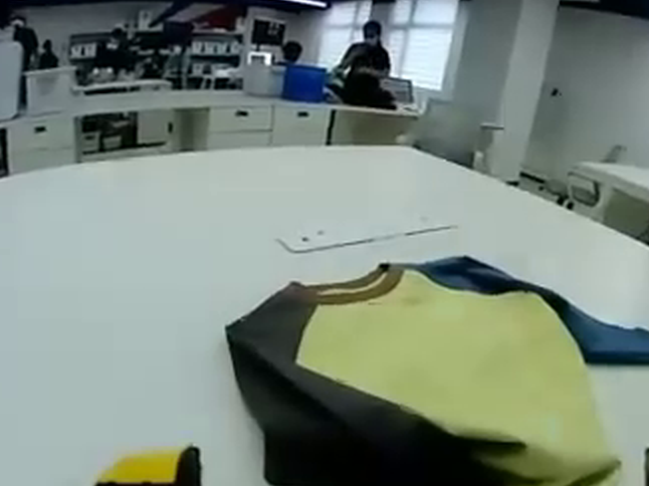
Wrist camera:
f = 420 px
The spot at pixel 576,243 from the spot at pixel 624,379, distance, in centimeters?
40.4

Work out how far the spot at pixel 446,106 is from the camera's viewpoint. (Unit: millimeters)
2938

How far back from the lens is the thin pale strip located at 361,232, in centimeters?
60.7

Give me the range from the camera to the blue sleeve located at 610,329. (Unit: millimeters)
383

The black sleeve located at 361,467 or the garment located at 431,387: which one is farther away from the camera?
garment

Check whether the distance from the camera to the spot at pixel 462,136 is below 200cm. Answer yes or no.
no

